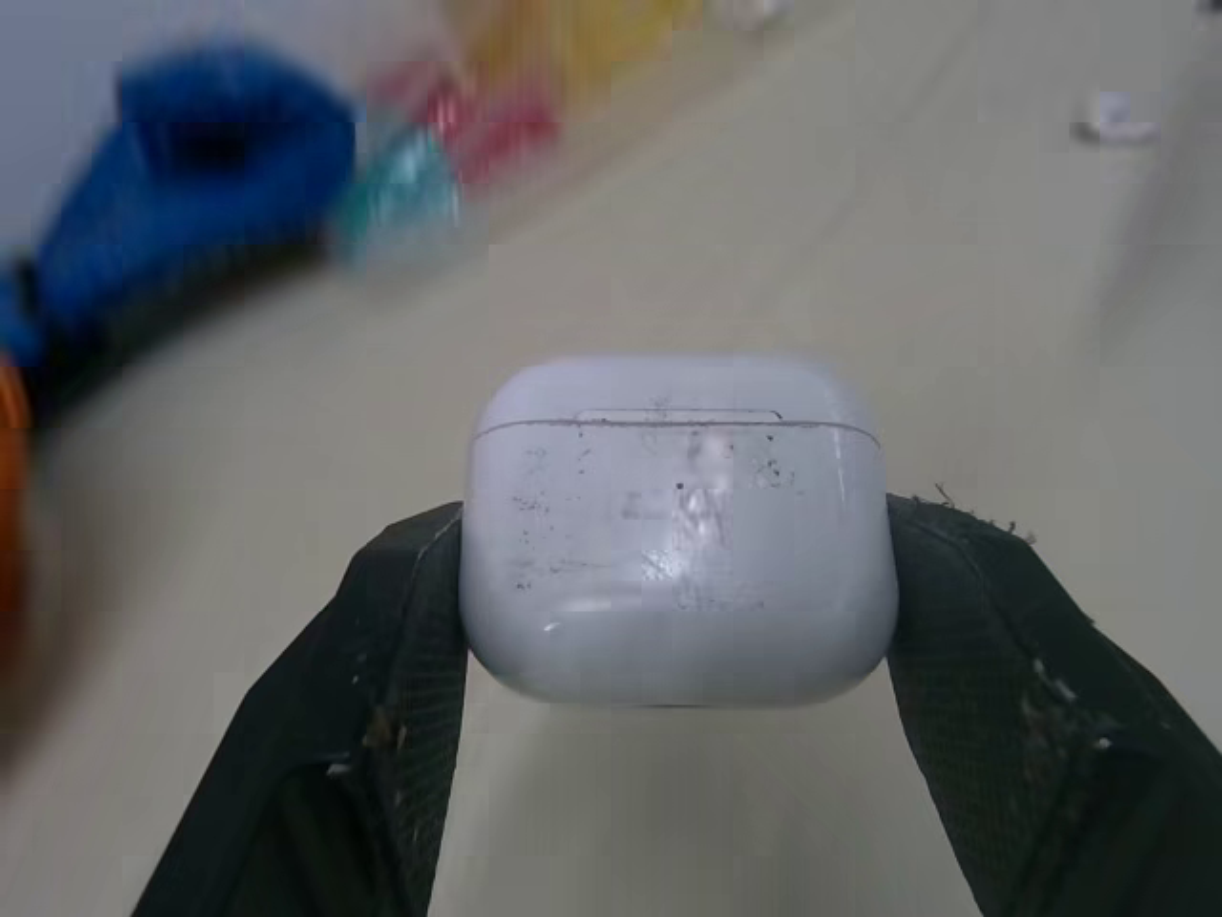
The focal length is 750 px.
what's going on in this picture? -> a gripper with two dark fingers is holding a small rounded case above a pale surface, with some blurry colourful things in the background.
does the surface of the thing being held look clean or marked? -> it's glossy but marked with little dark specks and scuffs.
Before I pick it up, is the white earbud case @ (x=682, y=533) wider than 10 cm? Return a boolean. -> false
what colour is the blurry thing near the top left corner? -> it's blue.
